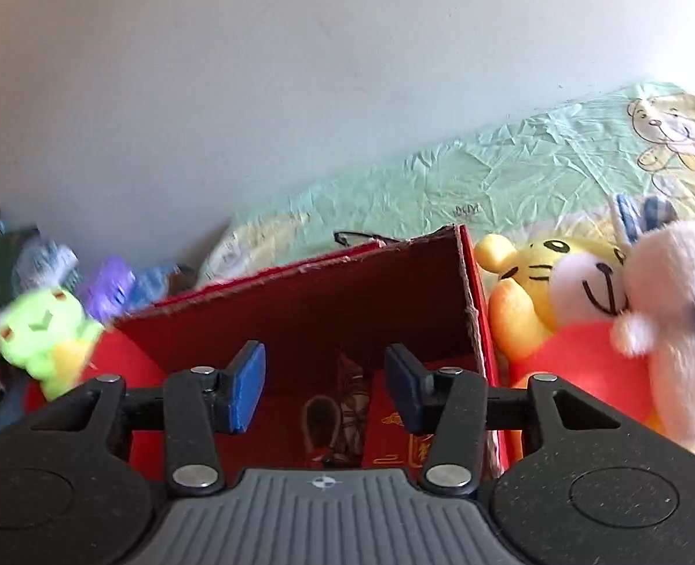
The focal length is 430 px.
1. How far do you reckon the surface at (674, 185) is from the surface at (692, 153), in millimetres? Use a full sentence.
From the surface at (674, 185) to the surface at (692, 153) it is 67 mm.
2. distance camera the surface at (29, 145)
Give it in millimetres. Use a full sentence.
The surface at (29, 145) has a depth from the camera of 612 mm.
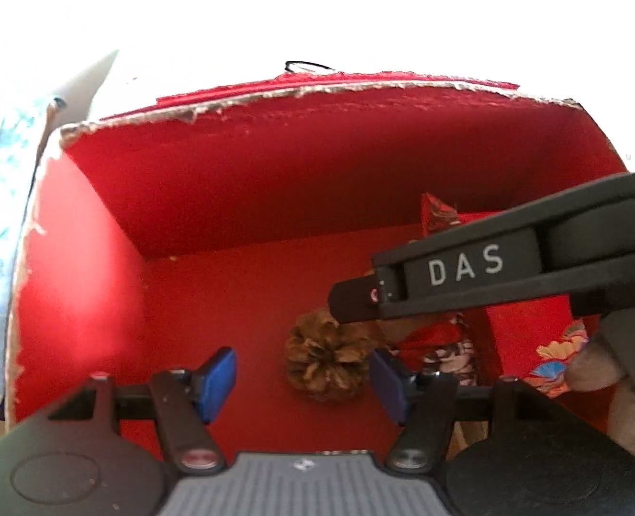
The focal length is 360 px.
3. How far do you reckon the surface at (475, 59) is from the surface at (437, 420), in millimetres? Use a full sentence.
From the surface at (475, 59) to the surface at (437, 420) it is 392 mm.
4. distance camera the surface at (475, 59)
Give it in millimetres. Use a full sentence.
The surface at (475, 59) has a depth from the camera of 325 mm.
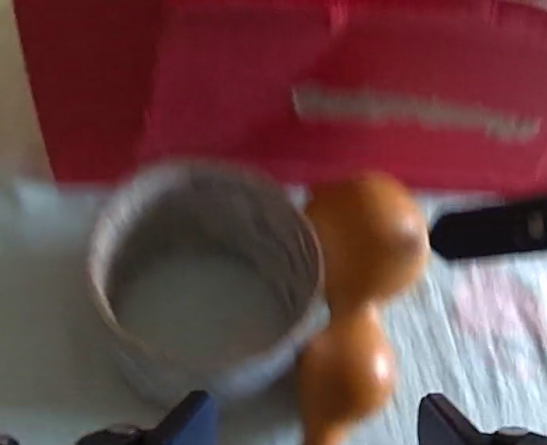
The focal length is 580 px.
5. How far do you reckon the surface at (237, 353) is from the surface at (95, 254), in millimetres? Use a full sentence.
From the surface at (237, 353) to the surface at (95, 254) it is 75 mm.
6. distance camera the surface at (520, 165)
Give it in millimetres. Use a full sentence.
The surface at (520, 165) has a depth from the camera of 275 mm.
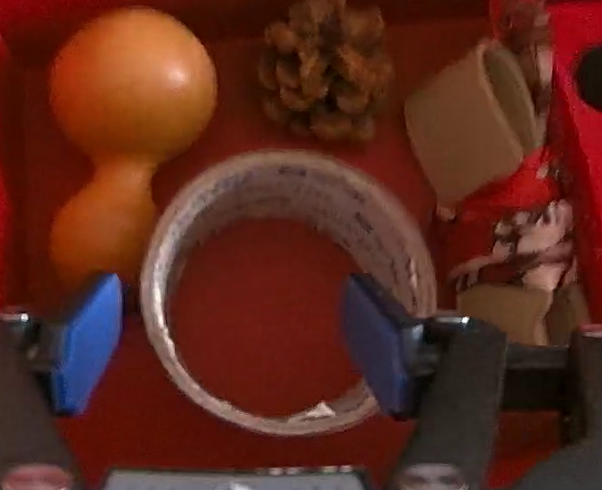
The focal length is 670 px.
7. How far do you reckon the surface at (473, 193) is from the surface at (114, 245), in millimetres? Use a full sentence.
From the surface at (473, 193) to the surface at (114, 245) it is 117 mm.
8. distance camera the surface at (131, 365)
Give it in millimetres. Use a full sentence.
The surface at (131, 365) has a depth from the camera of 222 mm.
